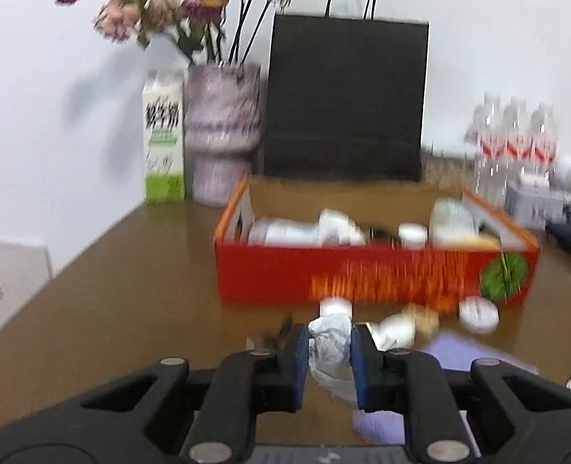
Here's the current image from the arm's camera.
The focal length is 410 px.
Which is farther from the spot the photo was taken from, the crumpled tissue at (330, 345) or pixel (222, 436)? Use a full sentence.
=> Of the crumpled tissue at (330, 345) and pixel (222, 436), the one sitting further away is the crumpled tissue at (330, 345).
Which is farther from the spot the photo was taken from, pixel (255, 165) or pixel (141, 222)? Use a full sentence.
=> Of pixel (255, 165) and pixel (141, 222), the one sitting further away is pixel (255, 165).
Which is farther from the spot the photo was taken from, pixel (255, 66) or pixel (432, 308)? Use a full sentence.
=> Of pixel (255, 66) and pixel (432, 308), the one sitting further away is pixel (255, 66).
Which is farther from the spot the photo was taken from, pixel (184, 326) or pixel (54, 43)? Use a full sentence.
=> Of pixel (184, 326) and pixel (54, 43), the one sitting further away is pixel (54, 43).
